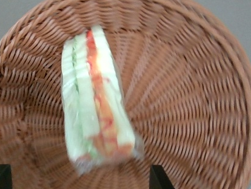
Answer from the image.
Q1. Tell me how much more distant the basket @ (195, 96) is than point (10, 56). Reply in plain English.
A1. Something like 5.7 cm.

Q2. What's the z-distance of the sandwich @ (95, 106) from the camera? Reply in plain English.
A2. I'd estimate 17.7 cm.

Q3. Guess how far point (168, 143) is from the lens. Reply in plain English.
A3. Roughly 28.7 cm from the viewpoint.

